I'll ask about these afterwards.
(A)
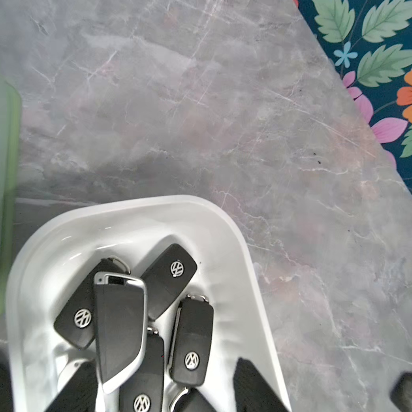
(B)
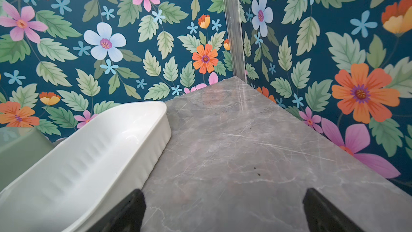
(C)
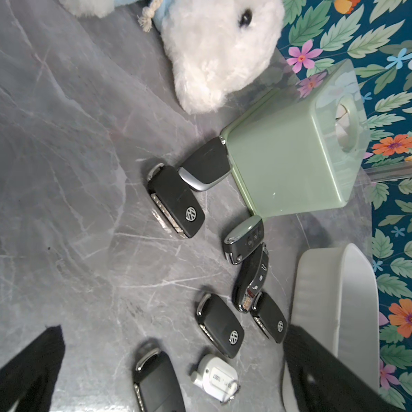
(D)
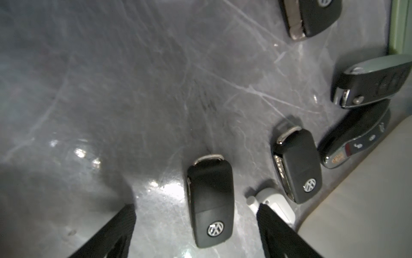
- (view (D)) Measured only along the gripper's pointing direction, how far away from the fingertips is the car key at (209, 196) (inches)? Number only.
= 0.3
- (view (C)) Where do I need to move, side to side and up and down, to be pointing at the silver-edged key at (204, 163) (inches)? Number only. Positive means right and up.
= [+1.0, +0.8]
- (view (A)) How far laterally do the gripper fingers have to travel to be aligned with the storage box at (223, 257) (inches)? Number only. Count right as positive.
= +1.7
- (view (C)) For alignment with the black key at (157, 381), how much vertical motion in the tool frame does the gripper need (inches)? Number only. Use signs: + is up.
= -4.1
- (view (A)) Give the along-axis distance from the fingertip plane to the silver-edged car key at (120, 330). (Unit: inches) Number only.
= 2.9
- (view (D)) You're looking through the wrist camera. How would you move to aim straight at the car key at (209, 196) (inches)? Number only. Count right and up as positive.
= [+0.3, +0.2]
